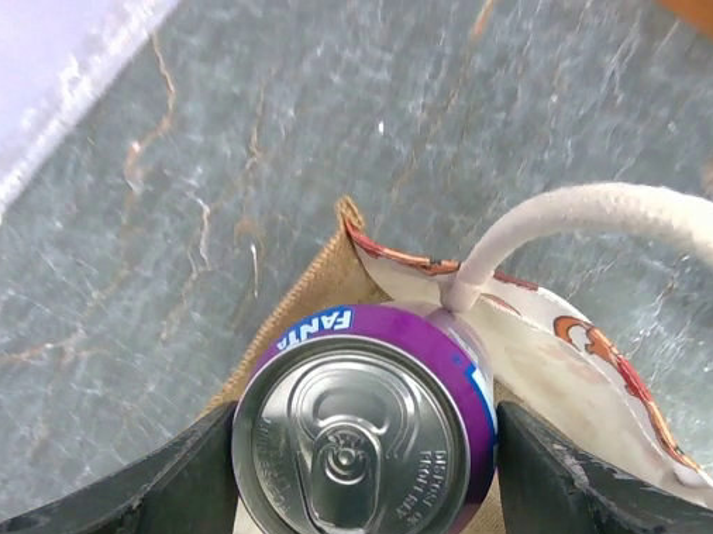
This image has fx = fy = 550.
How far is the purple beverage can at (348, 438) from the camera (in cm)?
12.6
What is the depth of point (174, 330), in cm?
35.1
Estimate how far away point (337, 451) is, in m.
0.12
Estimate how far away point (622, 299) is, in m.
0.33
